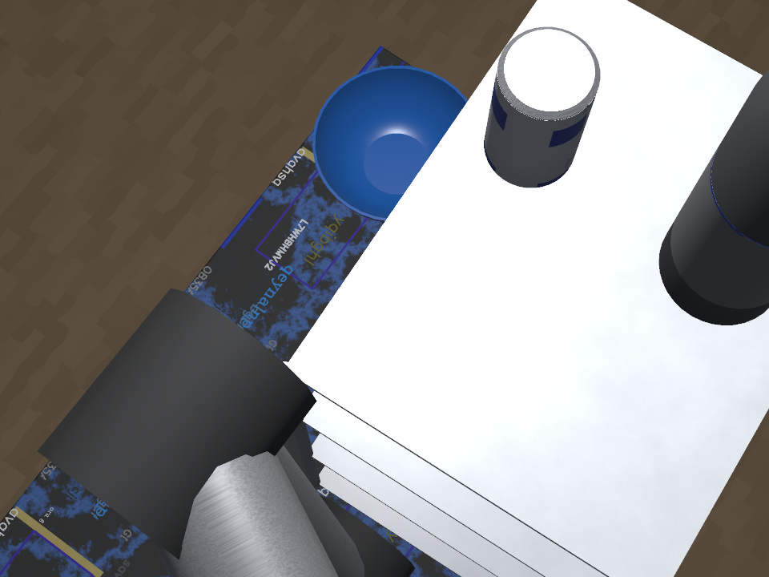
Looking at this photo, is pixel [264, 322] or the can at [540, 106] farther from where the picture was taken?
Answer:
pixel [264, 322]
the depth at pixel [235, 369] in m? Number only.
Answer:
0.70
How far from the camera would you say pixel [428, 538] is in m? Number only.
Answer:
1.33
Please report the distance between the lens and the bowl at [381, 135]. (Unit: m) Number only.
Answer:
1.46
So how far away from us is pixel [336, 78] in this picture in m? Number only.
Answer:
2.44
